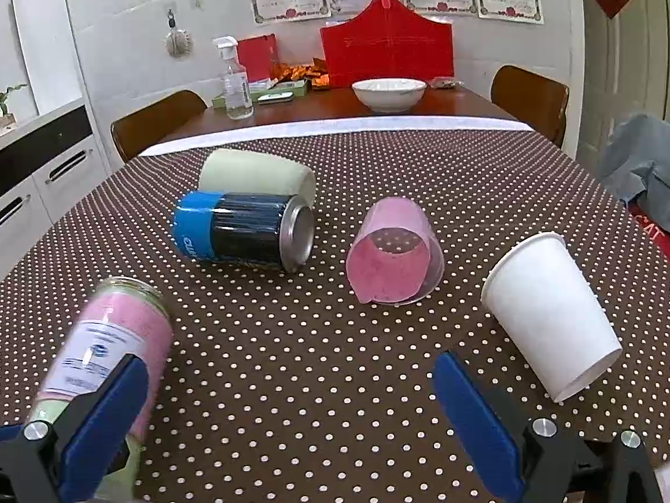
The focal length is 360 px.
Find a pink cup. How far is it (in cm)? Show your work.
Position in the image: (395, 259)
Edges: (345, 271), (434, 234)
Size in the image = √((434 - 345)² + (271 - 234)²) = 96 px
Real size ≈ 6.8 cm
Distance = focal length × real size / size in the image = 360 × 6.8 / 96 = 25.5 cm
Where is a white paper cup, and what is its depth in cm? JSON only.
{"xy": [551, 314], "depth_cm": 16.2}
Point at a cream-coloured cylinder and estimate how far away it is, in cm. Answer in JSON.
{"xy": [256, 171], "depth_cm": 33.8}
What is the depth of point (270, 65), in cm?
108.7
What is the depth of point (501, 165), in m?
0.418
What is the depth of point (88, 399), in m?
0.081
